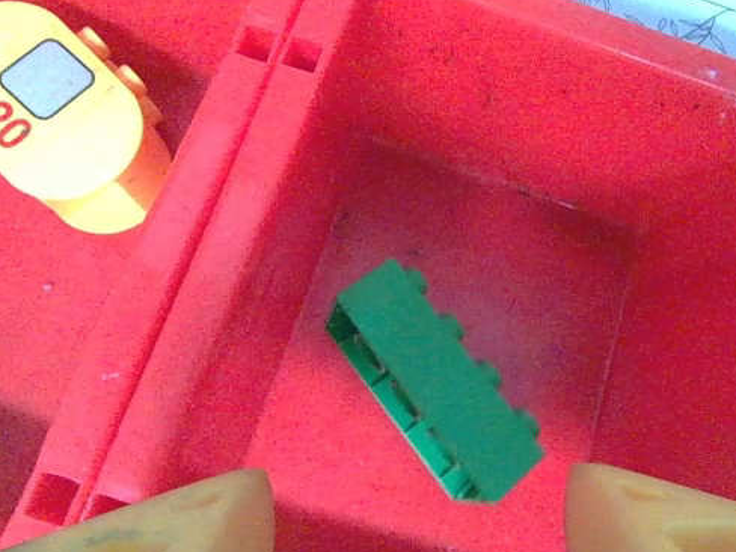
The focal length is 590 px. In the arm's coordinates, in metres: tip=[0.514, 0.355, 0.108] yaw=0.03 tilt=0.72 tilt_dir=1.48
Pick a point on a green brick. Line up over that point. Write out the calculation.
Green brick: pixel (436, 400)
Where the gripper would land: (389, 468)
Gap right in the image ≈ 0.010 m
Gap up in the image ≈ 0.018 m
Image right, in the arm's axes = (cos(yaw), sin(yaw)) = (cos(0.03), sin(0.03)) = (1.000, 0.030)
Image up, in the arm's axes = (-sin(yaw), cos(yaw)) = (-0.030, 1.000)
Move = gap right · image right + gap up · image up = 0.010 · (1.000, 0.030) + 0.018 · (-0.030, 1.000) = (0.009, 0.018) m
Target = tip + move = (0.514, 0.355) + (0.009, 0.018) = (0.523, 0.373) m
Distance to move = √(0.009² + 0.018²) = 0.02012 m
Already lined up (within 0.02 m)? 0.02012 ≥ 0.02, so no
